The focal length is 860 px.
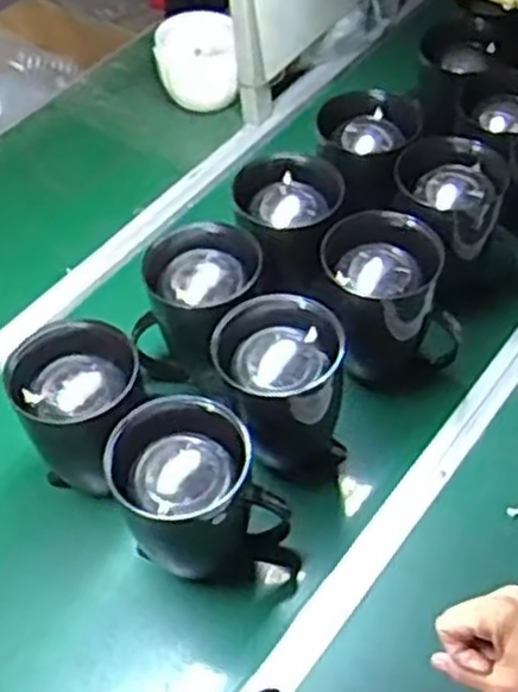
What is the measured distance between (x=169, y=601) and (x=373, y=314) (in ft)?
1.34

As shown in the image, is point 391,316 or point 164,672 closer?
point 164,672

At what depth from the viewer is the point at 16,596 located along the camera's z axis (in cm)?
91.5

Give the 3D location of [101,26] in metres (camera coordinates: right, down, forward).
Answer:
(-0.341, -0.692, 1.916)

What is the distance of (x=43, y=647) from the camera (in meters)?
0.88

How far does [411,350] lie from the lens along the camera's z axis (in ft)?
3.44

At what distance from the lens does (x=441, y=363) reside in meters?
1.02

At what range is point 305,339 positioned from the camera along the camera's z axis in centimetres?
88.4

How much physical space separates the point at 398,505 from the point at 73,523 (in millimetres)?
359

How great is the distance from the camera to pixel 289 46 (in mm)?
1354

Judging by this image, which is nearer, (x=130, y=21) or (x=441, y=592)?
(x=441, y=592)

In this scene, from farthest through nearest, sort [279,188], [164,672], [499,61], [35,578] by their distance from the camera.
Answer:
[499,61] > [279,188] > [35,578] > [164,672]

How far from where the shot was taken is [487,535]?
0.90 m

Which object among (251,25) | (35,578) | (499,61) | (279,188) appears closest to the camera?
(35,578)

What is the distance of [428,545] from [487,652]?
29.5cm

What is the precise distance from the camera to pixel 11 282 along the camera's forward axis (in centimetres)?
130.0

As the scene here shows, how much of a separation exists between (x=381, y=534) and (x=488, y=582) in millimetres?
123

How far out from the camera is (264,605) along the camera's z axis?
0.90 meters

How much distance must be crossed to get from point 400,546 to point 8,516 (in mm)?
430

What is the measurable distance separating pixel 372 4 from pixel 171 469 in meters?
1.01

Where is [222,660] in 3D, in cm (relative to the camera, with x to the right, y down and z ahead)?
(-3.6, 31.5, 85.2)

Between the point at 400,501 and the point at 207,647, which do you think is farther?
the point at 400,501

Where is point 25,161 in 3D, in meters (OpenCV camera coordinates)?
(-0.364, -0.287, 1.372)
